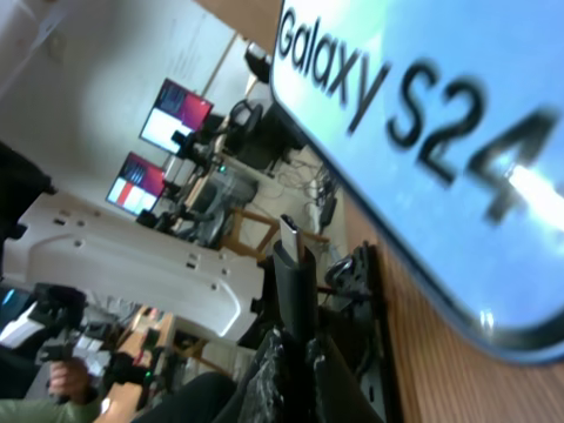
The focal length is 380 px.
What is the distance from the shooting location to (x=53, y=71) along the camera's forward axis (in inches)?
136.02

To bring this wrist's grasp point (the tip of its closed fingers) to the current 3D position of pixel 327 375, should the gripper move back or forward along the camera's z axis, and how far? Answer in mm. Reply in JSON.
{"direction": "back", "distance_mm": 27}

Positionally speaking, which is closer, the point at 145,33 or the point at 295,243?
the point at 295,243

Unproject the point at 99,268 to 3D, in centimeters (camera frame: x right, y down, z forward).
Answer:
(-14.4, 4.5, 31.2)

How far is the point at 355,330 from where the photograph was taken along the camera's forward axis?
40.7cm

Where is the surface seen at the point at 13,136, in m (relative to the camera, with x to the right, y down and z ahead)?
(-2.439, -0.683, 3.629)

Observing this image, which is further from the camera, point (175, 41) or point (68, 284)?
point (175, 41)

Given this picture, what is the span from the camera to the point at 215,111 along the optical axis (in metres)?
2.769

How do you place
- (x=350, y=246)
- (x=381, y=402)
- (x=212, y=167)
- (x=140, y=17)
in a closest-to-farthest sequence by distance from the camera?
(x=381, y=402) < (x=350, y=246) < (x=212, y=167) < (x=140, y=17)

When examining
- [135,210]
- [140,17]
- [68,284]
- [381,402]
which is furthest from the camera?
[140,17]

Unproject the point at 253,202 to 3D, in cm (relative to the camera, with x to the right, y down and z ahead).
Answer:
(-27.4, -8.8, 378.9)

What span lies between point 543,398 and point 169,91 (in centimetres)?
259.3

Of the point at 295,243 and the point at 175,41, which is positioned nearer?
the point at 295,243

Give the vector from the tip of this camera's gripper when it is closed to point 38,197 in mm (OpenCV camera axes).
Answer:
(-197, -45, 216)

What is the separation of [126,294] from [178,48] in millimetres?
3645

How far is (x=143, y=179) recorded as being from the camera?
2.818m

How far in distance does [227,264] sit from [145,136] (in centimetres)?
250.3

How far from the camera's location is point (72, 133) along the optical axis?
144.29 inches

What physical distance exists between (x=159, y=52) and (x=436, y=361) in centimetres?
375.2

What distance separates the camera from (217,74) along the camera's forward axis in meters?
3.699

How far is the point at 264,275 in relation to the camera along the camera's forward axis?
1.219 ft

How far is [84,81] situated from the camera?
3.524 meters

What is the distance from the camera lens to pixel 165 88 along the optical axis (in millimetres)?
2504

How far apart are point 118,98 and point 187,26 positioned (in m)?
0.914

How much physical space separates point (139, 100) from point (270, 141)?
1.280m

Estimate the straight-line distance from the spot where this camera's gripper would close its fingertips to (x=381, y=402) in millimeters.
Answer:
324

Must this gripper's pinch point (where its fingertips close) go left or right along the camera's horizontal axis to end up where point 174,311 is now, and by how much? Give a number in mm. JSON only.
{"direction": "left", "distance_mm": 99}
